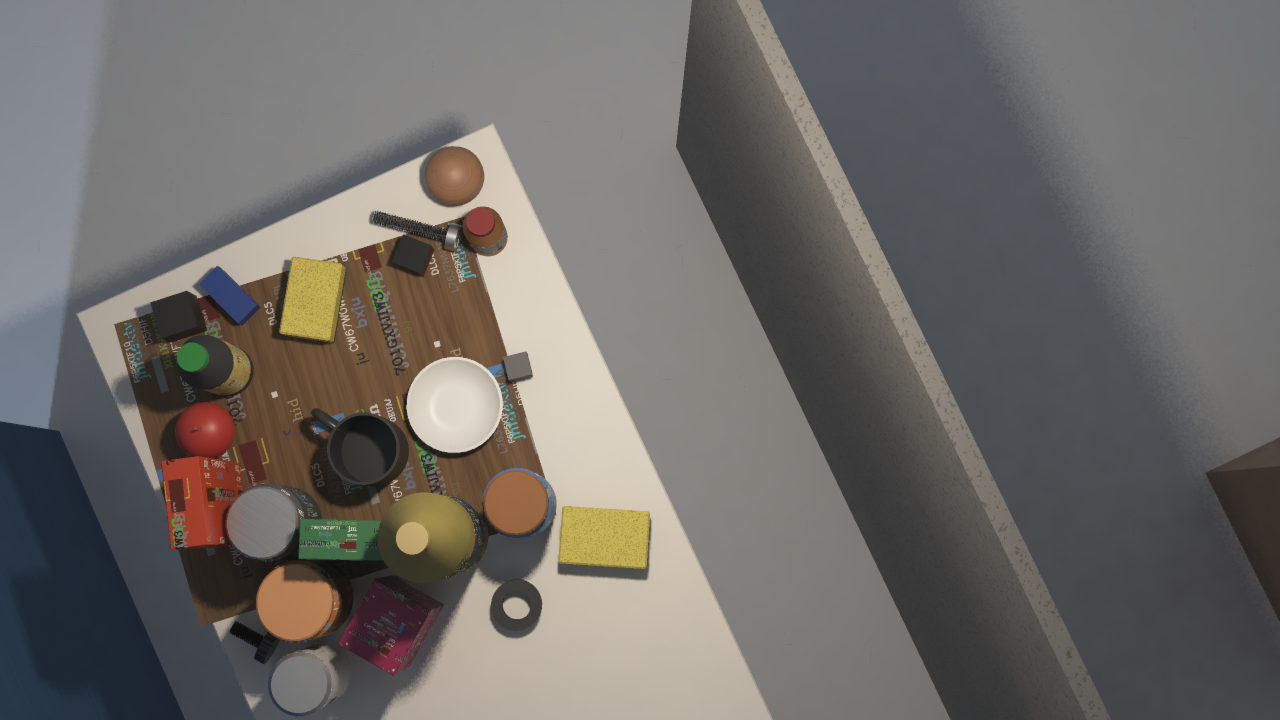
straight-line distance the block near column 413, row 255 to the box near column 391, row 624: 1.3 ft
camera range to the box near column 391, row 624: 5.7 ft
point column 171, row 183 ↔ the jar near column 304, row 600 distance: 3.4 ft
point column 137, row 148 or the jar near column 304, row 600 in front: the jar near column 304, row 600
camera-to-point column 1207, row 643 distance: 8.2 ft
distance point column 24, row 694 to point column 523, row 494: 2.2 ft
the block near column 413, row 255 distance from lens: 6.1 ft
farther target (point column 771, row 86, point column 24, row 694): point column 24, row 694
